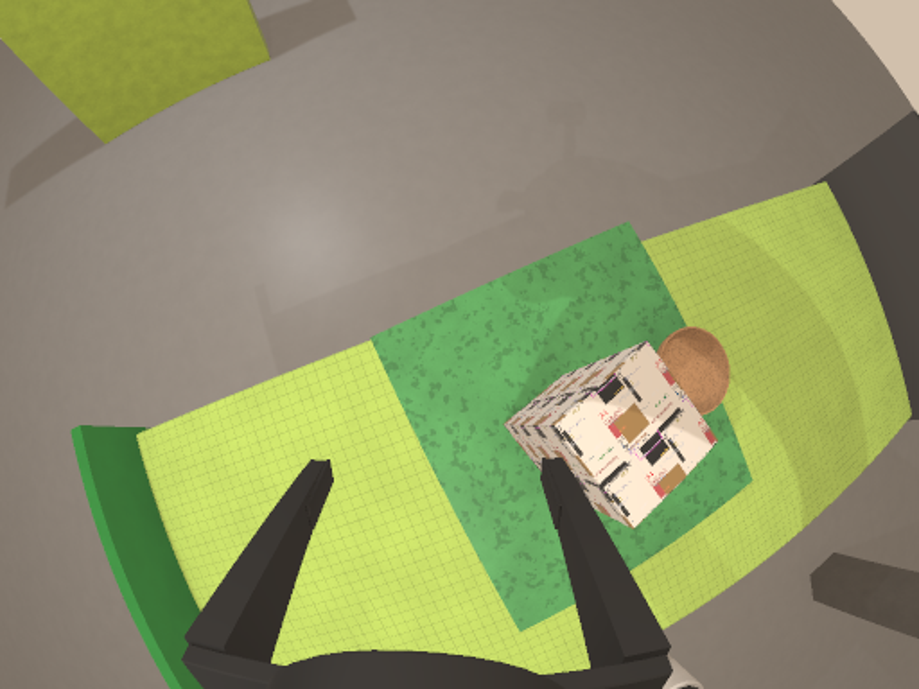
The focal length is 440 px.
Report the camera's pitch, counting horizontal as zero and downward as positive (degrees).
79 degrees
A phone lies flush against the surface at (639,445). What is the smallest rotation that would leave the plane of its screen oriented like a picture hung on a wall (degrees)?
90 degrees
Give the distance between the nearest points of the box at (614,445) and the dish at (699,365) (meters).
0.08 meters
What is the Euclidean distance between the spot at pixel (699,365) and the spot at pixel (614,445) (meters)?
0.32 meters
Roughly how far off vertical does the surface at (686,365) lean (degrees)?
90 degrees
